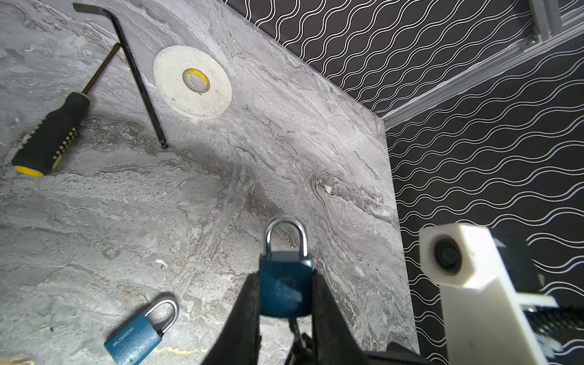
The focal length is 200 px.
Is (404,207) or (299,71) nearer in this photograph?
(299,71)

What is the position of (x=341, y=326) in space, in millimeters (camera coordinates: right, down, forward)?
(17, 45, 63)

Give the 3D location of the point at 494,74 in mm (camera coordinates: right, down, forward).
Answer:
(555, -240, 545)

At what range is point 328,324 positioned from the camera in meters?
0.063

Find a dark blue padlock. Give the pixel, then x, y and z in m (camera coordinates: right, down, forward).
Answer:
[285,284], at (-0.001, 0.043, 0.083)

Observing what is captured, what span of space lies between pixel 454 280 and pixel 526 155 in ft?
1.861

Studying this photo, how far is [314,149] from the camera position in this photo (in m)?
0.469

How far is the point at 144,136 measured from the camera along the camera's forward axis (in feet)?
0.892

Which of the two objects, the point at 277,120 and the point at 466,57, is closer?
the point at 277,120

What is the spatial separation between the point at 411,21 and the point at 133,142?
0.615 m

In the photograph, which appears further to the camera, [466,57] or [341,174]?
[466,57]

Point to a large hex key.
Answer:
[141,87]

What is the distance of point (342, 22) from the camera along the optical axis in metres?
0.491

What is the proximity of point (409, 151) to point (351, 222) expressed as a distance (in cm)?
38.3

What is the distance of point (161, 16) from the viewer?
33.5 centimetres

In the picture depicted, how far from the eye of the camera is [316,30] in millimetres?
508

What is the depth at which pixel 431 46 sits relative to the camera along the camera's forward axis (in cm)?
52.8

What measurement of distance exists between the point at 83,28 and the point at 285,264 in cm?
38.1

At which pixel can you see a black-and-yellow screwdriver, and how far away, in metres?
(50, 139), 0.199 metres

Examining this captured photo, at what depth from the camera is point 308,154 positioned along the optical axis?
1.481ft

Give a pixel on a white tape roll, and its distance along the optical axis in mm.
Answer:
(193, 82), 330 mm
